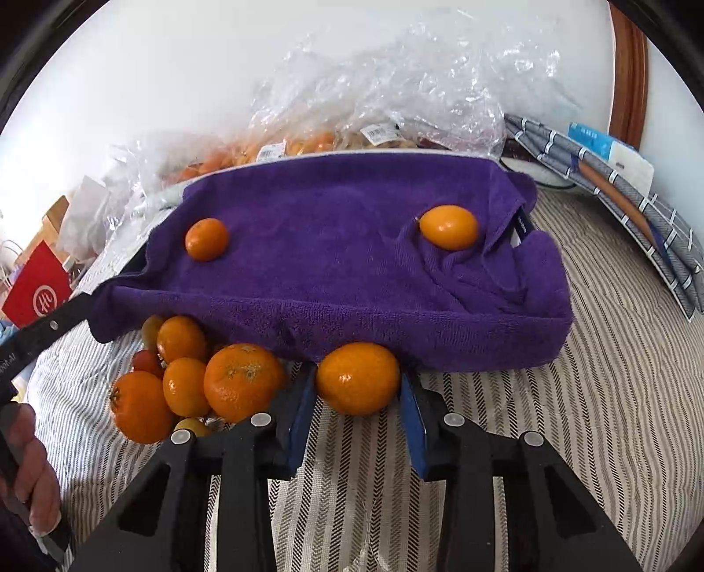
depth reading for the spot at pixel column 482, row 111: 23 centimetres
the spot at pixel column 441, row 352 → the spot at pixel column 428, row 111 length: 30 centimetres
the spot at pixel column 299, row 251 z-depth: 20 centimetres
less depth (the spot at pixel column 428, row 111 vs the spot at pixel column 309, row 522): the spot at pixel column 309, row 522
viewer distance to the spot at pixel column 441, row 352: 11 centimetres
